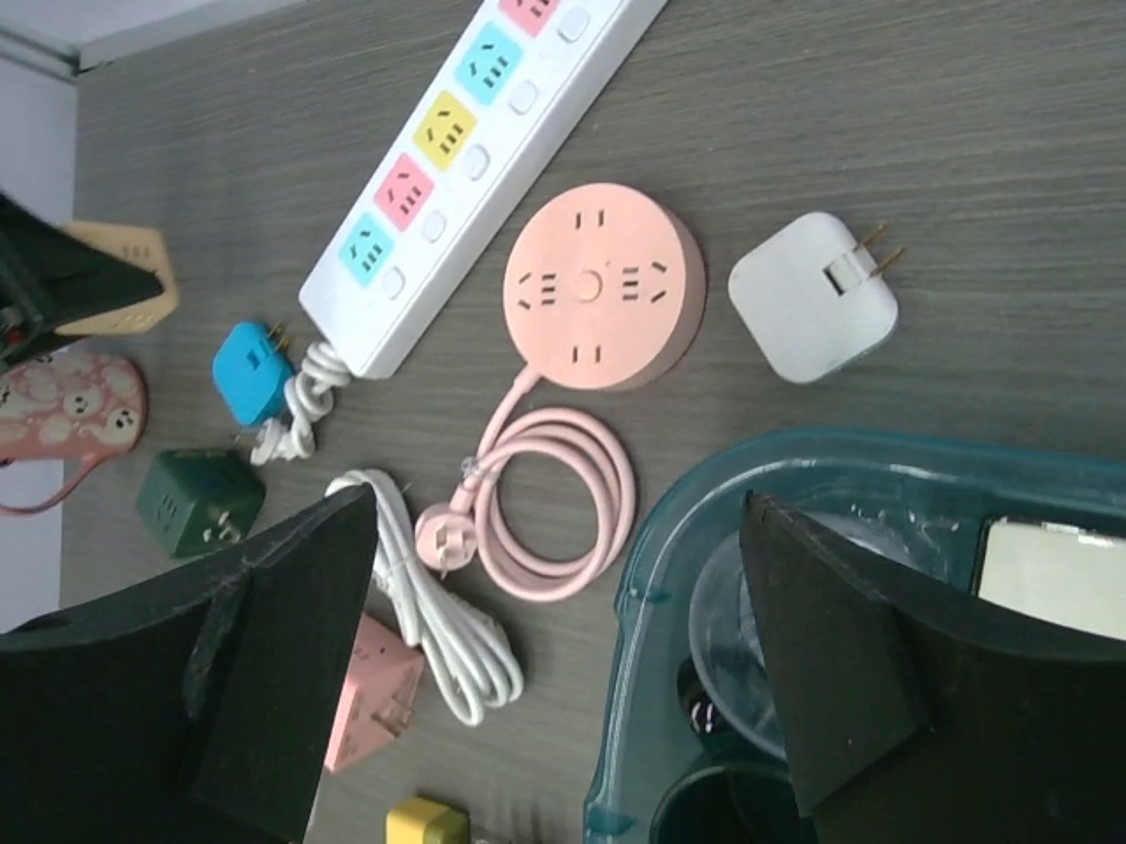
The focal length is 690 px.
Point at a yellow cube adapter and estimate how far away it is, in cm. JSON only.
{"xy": [440, 818], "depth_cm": 40.4}
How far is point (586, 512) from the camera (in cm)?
37.1
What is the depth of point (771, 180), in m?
0.32
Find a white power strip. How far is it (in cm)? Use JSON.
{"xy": [530, 65], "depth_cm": 35.1}
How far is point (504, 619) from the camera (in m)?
0.40
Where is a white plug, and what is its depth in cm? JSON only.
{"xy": [811, 294], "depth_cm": 29.7}
